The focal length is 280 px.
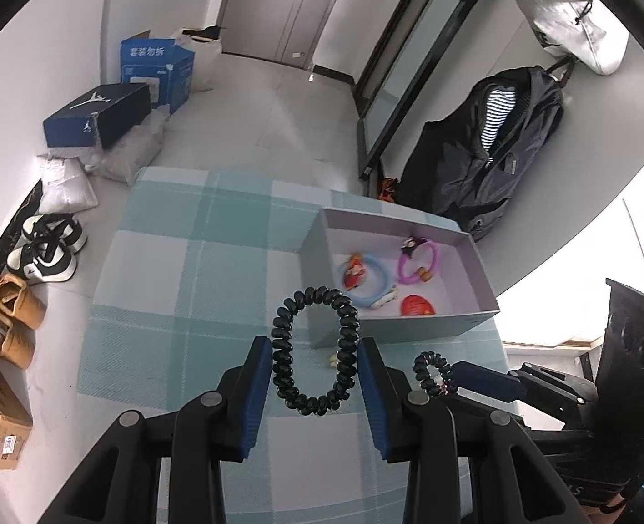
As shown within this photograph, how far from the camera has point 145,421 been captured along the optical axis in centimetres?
6.1

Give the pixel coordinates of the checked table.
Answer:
(168, 286)

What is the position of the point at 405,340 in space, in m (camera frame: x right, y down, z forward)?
(0.078, 0.072, 0.245)

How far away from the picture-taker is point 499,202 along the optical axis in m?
0.46

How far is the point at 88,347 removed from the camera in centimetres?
14.6

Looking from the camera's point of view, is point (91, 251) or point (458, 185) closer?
point (458, 185)

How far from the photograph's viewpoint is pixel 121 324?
16.8 centimetres

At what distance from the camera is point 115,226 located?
630 mm

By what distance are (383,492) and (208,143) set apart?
1.15 meters

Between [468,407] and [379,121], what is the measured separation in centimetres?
127.6

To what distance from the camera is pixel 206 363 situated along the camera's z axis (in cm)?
18.0

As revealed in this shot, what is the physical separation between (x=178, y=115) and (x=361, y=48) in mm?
1595

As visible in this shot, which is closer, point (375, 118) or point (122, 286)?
point (122, 286)

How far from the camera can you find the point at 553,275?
1.336 feet

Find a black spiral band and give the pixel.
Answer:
(313, 347)

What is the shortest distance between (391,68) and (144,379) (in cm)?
150.6

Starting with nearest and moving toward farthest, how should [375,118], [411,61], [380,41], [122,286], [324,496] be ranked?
[324,496] → [122,286] → [411,61] → [375,118] → [380,41]

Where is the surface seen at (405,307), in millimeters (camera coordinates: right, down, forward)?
(83, 44, 268)

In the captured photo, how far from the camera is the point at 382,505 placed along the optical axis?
0.515 feet
